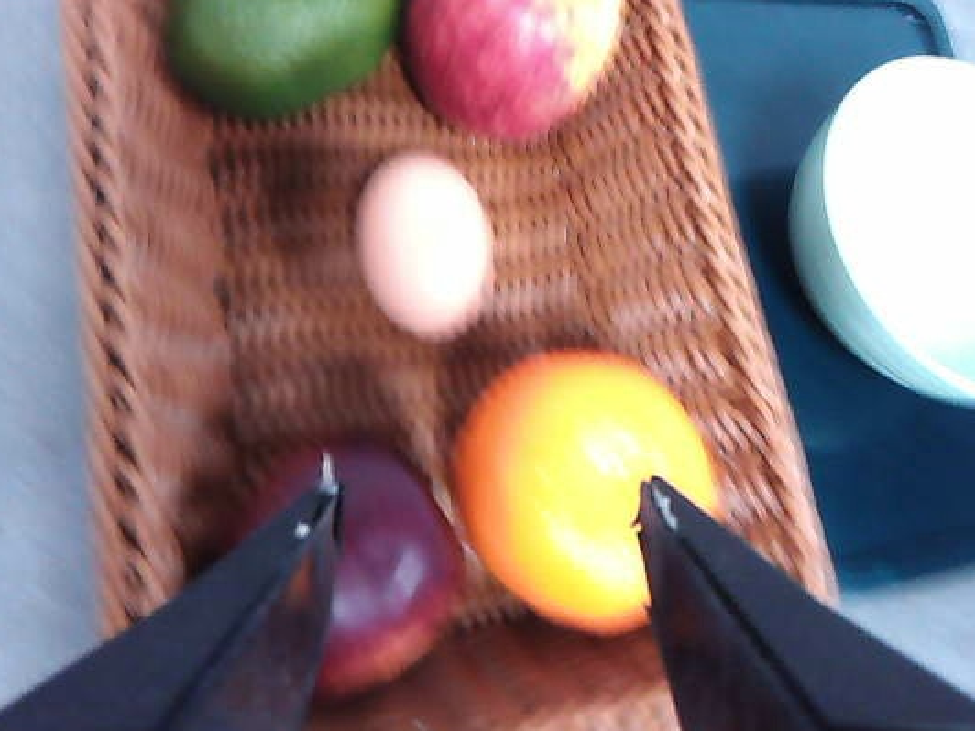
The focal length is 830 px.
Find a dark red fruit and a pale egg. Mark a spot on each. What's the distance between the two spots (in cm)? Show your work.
Dark red fruit: at (376, 563), depth ~ 20.7 cm
Pale egg: at (424, 246), depth ~ 25.8 cm
Offset in the image plane ~ 8.3 cm
Depth offset = 25.8 - 20.7 = 5.1 cm
Straight-line distance = sqrt(offset in the image plane**2 + depth offset**2) = sqrt(8.3**2 + 5.1**2) = 9.7 cm
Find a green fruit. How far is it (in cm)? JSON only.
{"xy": [279, 15], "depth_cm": 24.9}
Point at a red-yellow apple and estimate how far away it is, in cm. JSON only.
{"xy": [514, 15], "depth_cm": 25.6}
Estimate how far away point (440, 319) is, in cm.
26.3
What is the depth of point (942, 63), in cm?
33.9
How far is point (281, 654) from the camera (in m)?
0.097
